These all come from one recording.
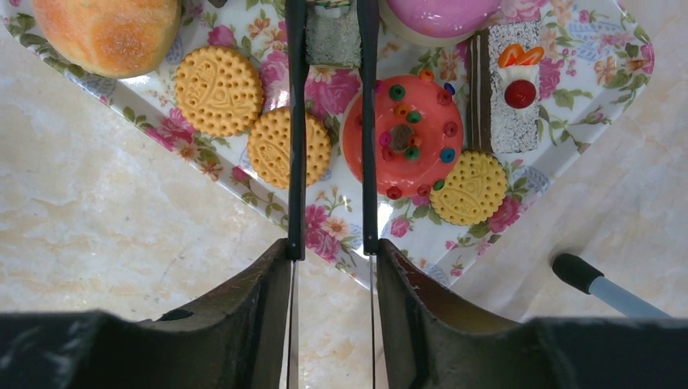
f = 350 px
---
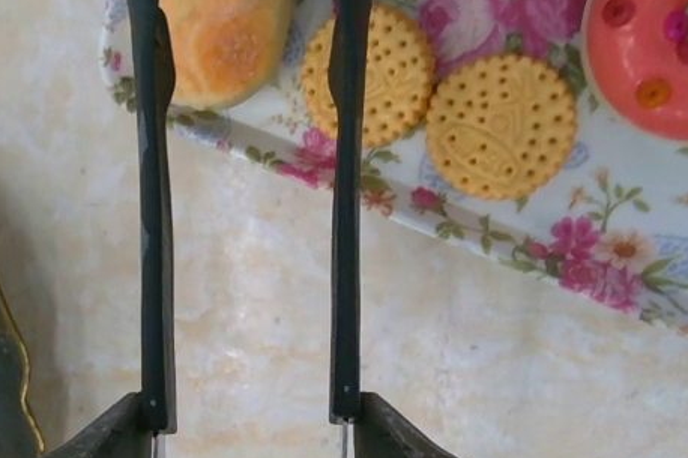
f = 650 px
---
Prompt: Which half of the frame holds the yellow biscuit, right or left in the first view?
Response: Left

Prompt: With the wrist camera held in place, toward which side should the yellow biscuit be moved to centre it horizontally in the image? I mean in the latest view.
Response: Left

